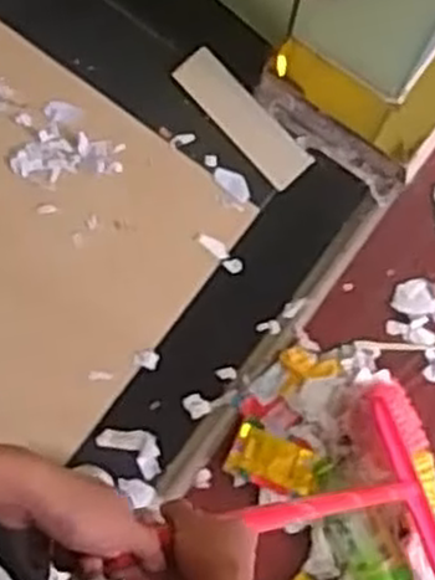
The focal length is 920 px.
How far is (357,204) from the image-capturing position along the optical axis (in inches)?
56.84

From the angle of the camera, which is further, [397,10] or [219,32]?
[219,32]

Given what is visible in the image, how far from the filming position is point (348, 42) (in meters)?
1.372

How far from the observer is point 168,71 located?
4.846 ft

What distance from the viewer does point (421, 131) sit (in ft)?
4.684

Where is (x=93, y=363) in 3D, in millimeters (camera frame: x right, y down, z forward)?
(-186, 109, 1405)

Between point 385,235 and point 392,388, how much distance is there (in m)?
0.241

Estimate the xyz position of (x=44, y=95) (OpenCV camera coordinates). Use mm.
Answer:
(-284, -319, 1481)

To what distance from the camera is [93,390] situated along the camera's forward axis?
4.575 feet

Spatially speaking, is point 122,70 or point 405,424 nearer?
point 405,424

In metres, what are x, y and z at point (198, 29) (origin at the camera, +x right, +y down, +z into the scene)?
(-0.032, -0.429, 1.475)

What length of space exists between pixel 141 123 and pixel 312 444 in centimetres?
56.8

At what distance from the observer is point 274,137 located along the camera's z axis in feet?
4.778

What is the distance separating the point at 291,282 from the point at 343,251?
0.098 m

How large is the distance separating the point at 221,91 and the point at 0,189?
38.7 centimetres

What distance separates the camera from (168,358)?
55.57 inches

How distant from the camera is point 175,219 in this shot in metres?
1.450

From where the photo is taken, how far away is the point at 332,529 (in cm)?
131.2

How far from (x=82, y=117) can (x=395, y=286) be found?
0.568 m

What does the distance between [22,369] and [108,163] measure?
1.134 ft
